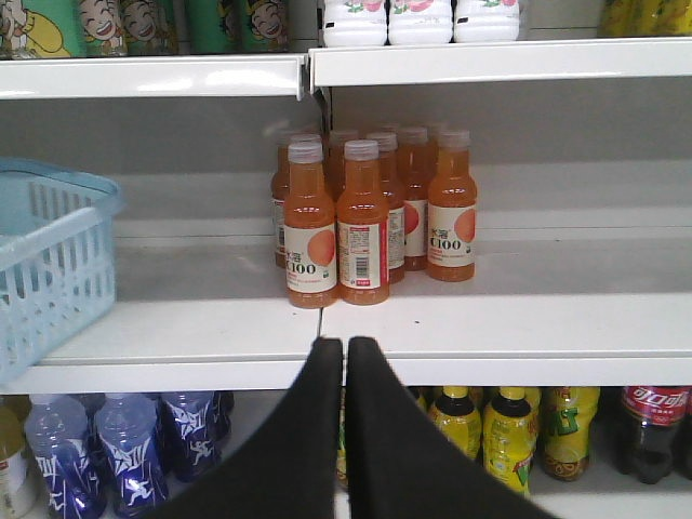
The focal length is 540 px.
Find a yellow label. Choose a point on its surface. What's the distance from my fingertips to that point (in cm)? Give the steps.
Where the fingertips would meet: pixel (344, 378), depth ≈ 12.0 cm
Yellow label: pixel (508, 438), depth ≈ 65.5 cm
Forward = object depth − fingertip depth = 65.5 − 12.0 = 53.5 cm
Right of the fingertips ≈ 20.0 cm
Down from the fingertips ≈ 20.5 cm
Straight-line distance = √(forward² + right² + down²) = √(53.5² + 20.0² + 20.5²) = 60.7 cm
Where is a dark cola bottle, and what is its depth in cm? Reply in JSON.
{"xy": [652, 410], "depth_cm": 71.6}
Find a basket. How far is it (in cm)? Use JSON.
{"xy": [44, 273], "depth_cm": 55.8}
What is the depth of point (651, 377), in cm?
54.8
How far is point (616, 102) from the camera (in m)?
0.792
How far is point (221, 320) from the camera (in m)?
0.638
